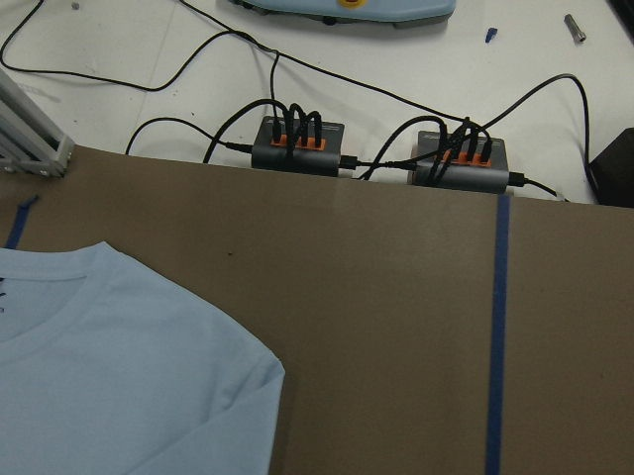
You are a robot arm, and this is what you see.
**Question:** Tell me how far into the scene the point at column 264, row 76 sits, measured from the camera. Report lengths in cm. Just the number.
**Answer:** 56.6

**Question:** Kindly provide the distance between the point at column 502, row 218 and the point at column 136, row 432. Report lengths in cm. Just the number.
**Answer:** 32.7

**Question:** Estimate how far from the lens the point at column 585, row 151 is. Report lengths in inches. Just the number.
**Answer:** 20.0

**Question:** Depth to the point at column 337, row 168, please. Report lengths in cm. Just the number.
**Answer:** 47.9

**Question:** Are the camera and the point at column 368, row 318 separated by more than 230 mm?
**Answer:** yep

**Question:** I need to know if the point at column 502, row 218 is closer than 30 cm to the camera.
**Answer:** nope

